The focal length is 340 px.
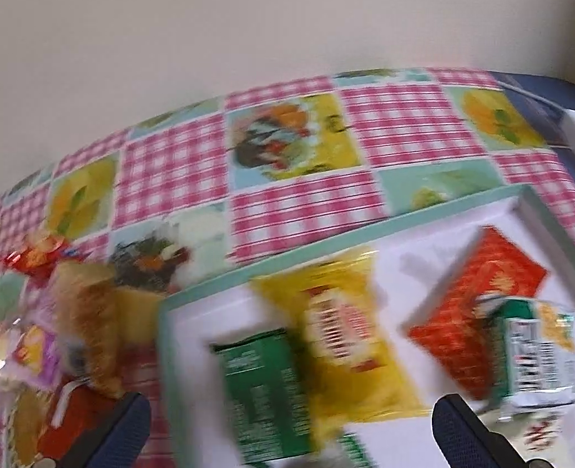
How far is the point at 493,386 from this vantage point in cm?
14.5

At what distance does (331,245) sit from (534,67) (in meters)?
0.479

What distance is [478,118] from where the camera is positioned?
0.326 metres

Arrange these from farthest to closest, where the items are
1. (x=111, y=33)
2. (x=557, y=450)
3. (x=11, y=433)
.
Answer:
(x=111, y=33), (x=11, y=433), (x=557, y=450)

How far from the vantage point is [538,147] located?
291 millimetres

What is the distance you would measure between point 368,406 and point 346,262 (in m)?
0.087

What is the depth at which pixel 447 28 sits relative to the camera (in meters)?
0.347

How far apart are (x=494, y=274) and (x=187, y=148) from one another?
31.0cm

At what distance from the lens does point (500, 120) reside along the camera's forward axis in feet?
1.060

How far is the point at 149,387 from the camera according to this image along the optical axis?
0.208 m

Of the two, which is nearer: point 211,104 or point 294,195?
point 294,195

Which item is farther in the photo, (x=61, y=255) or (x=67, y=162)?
(x=67, y=162)

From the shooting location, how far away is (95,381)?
19.2 cm

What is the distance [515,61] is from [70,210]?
63.3 cm

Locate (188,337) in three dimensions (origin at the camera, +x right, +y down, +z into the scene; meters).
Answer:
(-0.069, 0.070, 0.221)

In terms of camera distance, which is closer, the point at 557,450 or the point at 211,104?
the point at 557,450

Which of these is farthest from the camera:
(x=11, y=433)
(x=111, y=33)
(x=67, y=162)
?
(x=67, y=162)

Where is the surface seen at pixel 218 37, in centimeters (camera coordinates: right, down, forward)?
(-7.7, -23.1, 34.3)

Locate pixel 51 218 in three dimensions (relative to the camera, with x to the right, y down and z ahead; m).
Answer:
(-0.288, -0.032, 0.346)

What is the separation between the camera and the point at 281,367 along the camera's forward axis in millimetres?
176

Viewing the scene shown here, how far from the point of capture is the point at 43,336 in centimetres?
20.6

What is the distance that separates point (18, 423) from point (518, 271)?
1.430 feet

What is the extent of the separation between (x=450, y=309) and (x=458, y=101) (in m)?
0.271
